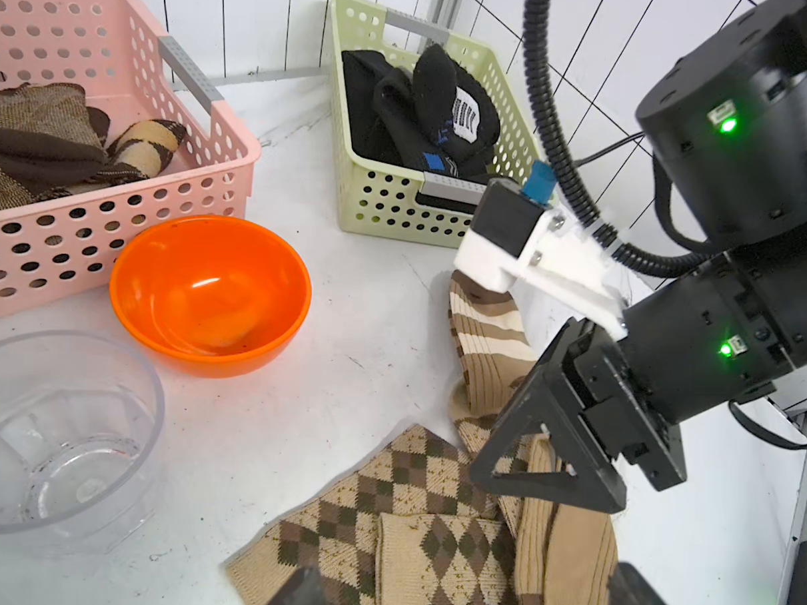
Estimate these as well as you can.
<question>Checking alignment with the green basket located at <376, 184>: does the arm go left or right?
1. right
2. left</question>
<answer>2.</answer>
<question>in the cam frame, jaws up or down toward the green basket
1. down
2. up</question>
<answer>2.</answer>
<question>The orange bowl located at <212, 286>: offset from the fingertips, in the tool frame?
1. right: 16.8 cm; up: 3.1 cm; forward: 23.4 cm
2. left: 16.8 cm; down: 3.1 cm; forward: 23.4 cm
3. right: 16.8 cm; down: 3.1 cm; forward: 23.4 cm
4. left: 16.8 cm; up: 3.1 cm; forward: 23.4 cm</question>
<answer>2.</answer>
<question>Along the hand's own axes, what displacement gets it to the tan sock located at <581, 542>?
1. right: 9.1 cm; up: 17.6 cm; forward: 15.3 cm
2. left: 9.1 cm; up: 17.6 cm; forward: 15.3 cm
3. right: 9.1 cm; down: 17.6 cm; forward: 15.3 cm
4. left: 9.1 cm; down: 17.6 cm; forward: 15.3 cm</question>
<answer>3.</answer>
